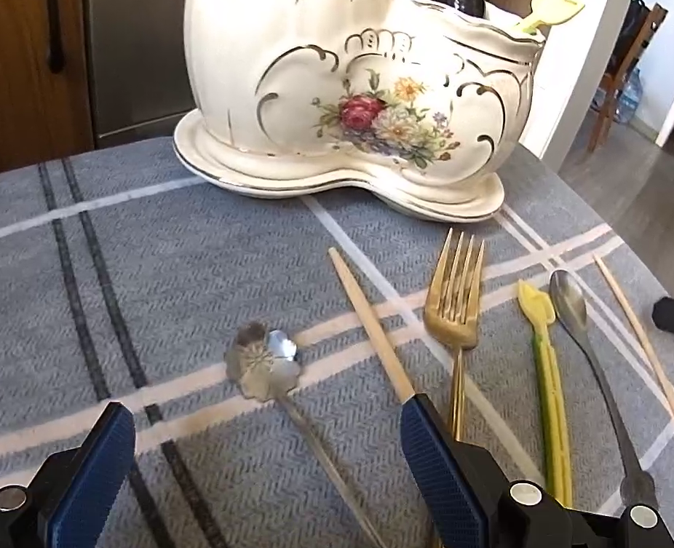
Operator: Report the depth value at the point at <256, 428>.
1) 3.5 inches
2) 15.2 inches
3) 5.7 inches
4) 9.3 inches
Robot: 3)
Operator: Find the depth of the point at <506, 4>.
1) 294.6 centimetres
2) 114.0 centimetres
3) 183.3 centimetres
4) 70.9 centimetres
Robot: 4)
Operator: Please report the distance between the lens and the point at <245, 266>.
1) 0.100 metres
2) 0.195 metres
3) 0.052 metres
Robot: 2)
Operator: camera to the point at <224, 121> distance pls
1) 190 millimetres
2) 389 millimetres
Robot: 1)
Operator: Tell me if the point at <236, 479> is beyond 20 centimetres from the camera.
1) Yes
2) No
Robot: 2)
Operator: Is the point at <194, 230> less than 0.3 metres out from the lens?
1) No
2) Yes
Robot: 2)
